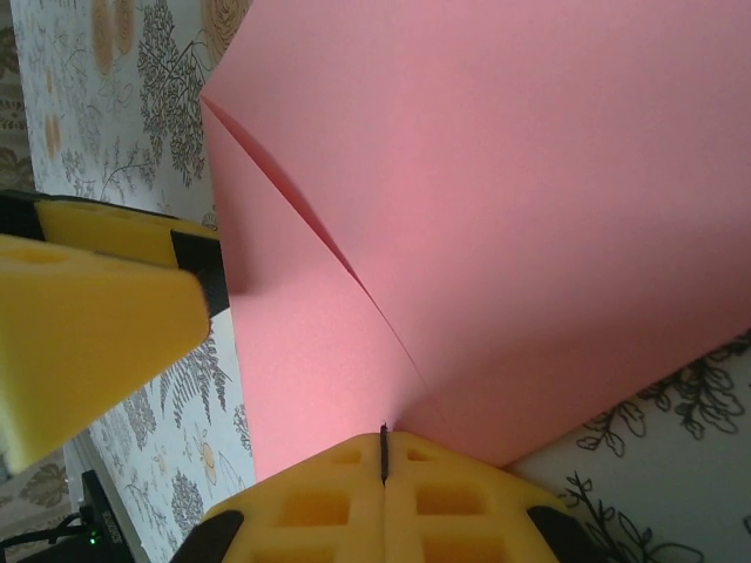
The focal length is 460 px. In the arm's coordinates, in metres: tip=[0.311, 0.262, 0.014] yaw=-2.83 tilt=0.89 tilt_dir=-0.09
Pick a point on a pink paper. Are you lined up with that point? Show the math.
Pink paper: at (507, 239)
Where the gripper would land, going straight down: (390, 452)
Offset right in the picture ≈ 0.026 m
Offset up in the picture ≈ 0.044 m
Picture right, in the arm's axes = (cos(yaw), sin(yaw)) = (cos(-2.83), sin(-2.83)) = (-0.952, -0.307)
Picture up, in the arm's axes = (-sin(yaw), cos(yaw)) = (0.307, -0.952)
Move = offset right × picture right + offset up × picture up = 0.026 × (-0.952, -0.307) + 0.044 × (0.307, -0.952) = (-0.011, -0.050) m
Target = tip + move = (0.311, 0.262) + (-0.011, -0.050) = (0.300, 0.212) m
Length of the move = √((-0.011)² + (-0.050)²) = 0.051 m
Lined up (within 0.02 m)? 0.051 ≥ 0.02, so no
